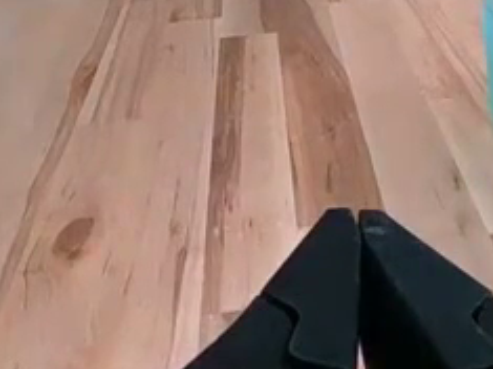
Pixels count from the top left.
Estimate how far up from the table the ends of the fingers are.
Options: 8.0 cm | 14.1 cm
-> 14.1 cm
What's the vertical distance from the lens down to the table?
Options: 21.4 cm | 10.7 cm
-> 21.4 cm
